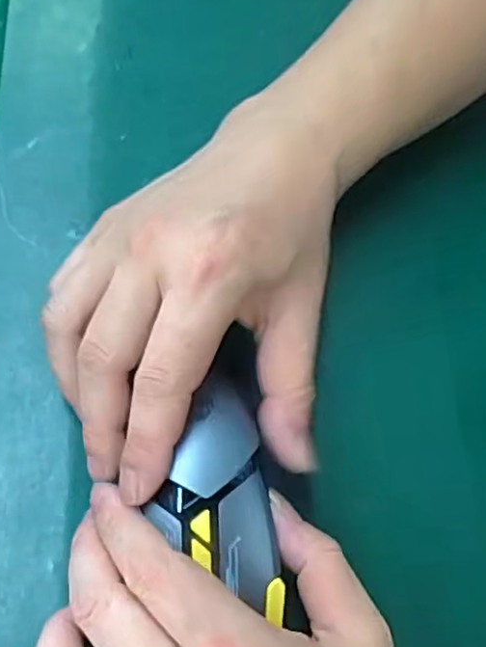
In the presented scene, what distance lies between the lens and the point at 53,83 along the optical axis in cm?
34.2

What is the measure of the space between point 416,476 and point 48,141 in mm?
239

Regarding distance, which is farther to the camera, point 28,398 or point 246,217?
point 28,398

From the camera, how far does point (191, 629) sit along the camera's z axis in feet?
0.648

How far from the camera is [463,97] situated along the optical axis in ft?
1.145

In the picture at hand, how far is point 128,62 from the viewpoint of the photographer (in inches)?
14.22

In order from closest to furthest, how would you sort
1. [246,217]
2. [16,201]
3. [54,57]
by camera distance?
[246,217] < [16,201] < [54,57]

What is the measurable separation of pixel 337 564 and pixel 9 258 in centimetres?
19.9

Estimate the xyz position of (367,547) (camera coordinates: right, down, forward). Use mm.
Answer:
(49, 92, 260)

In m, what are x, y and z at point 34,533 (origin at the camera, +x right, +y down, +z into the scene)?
(-0.087, 0.088, 0.249)

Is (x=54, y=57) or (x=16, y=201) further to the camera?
(x=54, y=57)

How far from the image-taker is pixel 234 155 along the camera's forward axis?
0.907 ft

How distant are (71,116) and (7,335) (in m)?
0.122

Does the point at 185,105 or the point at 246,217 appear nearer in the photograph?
the point at 246,217

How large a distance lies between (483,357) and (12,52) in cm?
28.8

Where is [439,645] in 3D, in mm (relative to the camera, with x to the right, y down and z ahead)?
(75, 126, 249)

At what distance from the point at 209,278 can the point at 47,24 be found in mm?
214

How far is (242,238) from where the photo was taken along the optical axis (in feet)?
0.791

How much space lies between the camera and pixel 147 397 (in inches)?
8.73

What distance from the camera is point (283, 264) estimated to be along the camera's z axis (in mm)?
256

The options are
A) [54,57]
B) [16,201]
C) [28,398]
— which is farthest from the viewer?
[54,57]

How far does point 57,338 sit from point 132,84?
172 millimetres

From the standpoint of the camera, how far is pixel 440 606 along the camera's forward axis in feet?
0.861
